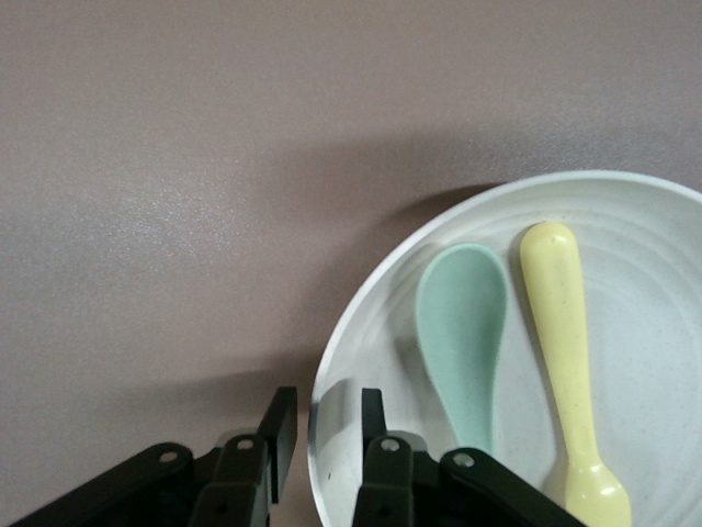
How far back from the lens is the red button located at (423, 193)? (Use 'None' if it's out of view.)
None
how far the surface at (533, 365) from the surface at (32, 477)
The distance of the surface at (533, 365) from the surface at (32, 477) is about 21.3 cm.
Please report the distance between the lens and the surface at (414, 471).
The distance between the camera and the surface at (414, 471) comes out to 10.9 cm.
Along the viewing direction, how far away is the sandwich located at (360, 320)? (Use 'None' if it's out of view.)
None
Is the plate located at (613, 220) out past 7 cm from the camera? (Use 'None' if it's out of view.)
Yes.
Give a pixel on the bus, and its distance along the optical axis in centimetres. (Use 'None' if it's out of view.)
None
